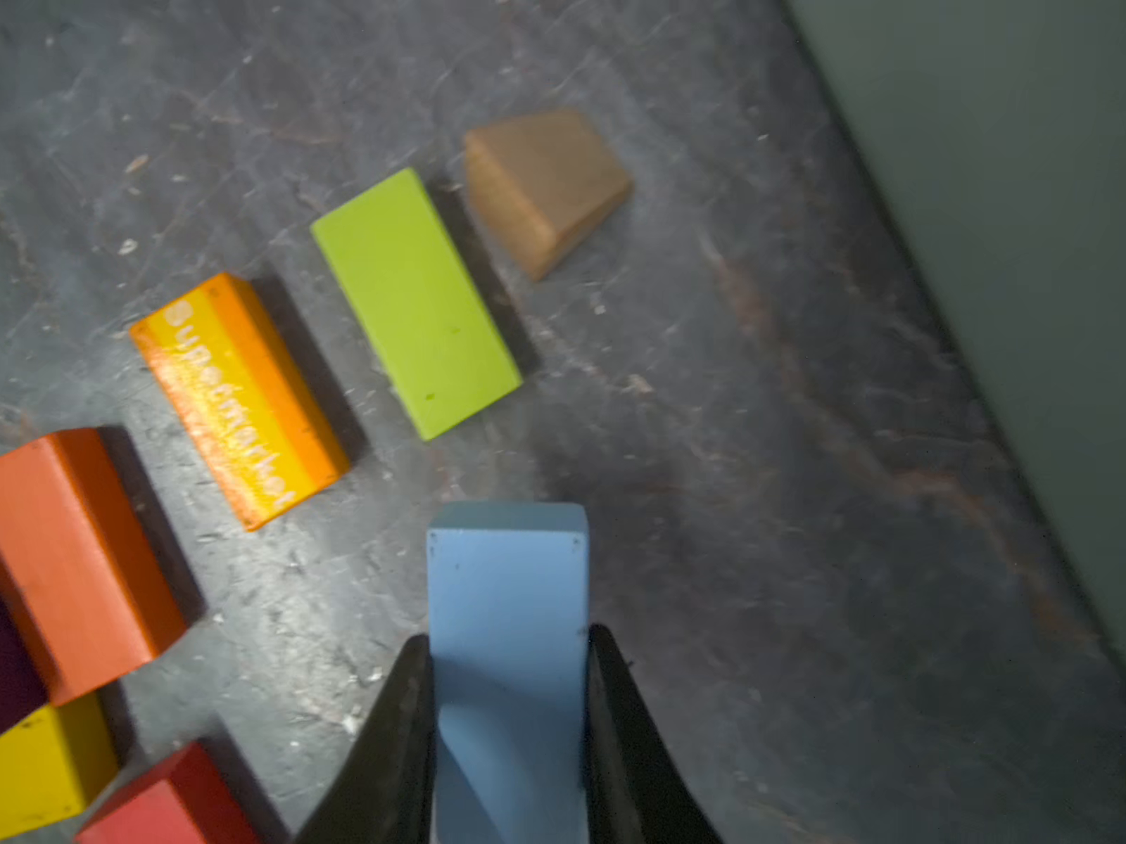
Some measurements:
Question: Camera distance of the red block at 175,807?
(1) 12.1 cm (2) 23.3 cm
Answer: 1

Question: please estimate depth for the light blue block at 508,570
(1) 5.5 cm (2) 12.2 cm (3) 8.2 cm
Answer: 3

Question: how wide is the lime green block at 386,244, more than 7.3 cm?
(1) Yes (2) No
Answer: 2

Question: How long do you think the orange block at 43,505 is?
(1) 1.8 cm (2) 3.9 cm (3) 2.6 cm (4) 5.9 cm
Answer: 4

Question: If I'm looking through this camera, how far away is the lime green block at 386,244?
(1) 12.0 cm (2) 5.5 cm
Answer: 1

